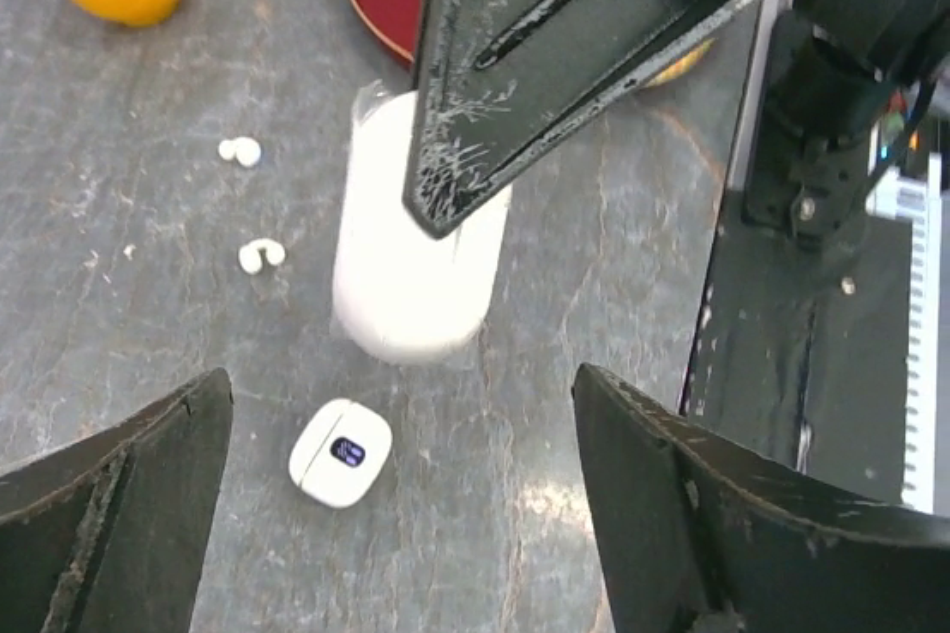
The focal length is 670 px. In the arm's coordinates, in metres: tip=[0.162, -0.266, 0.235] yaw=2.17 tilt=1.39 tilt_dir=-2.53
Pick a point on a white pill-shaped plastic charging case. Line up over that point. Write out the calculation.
White pill-shaped plastic charging case: at (410, 290)
Spot straight below the gripper: (439, 549)
Offset right in the picture ≈ 0.002 m
Offset up in the picture ≈ 0.022 m
Picture right, in the arm's axes = (cos(yaw), sin(yaw)) = (cos(2.17), sin(2.17)) = (-0.564, 0.826)
Picture up, in the arm's axes = (-sin(yaw), cos(yaw)) = (-0.826, -0.564)
Move = offset right × picture right + offset up × picture up = 0.002 × (-0.564, 0.826) + 0.022 × (-0.826, -0.564) = (-0.019, -0.011) m
Target = tip + move = (0.162, -0.266) + (-0.019, -0.011) = (0.143, -0.277) m
Length of the move = √((-0.019)² + (-0.011)²) = 0.022 m
Lined up before the move (within 0.02 m)? 0.022 ≥ 0.02, so no
